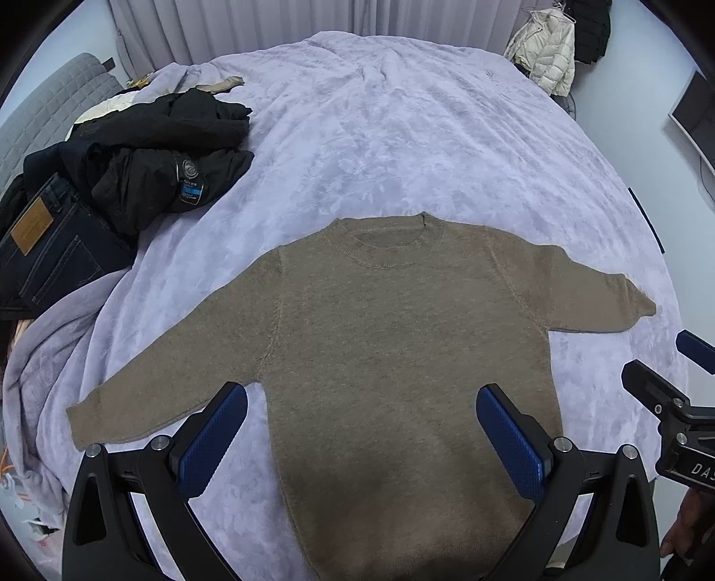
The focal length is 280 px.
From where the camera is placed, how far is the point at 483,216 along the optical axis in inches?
16.82

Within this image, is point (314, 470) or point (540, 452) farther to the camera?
point (314, 470)

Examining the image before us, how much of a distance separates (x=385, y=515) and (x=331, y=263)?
34.8 centimetres

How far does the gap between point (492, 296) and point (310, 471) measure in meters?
0.35

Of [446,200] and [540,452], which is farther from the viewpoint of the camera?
[446,200]

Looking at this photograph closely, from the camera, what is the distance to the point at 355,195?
0.43 m

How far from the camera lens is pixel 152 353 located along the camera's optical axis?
33.3cm

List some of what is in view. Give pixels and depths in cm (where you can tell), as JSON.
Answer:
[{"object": "lilac bed cover", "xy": [402, 133], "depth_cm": 50.3}, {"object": "brown knit sweater", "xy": [402, 349], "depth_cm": 35.0}, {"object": "rumpled lilac blanket", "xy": [40, 357]}]

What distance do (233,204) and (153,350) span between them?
0.935 feet

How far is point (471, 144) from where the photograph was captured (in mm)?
497

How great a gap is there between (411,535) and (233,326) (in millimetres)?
370

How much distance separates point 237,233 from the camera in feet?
1.36

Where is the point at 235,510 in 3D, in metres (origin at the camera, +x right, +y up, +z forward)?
(-0.164, -0.273, 0.264)

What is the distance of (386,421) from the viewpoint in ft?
1.03

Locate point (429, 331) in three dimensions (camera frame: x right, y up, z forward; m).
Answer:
(0.094, -0.035, 0.358)

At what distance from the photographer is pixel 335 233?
402 mm

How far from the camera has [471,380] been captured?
0.33 m

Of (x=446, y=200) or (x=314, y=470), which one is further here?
(x=446, y=200)
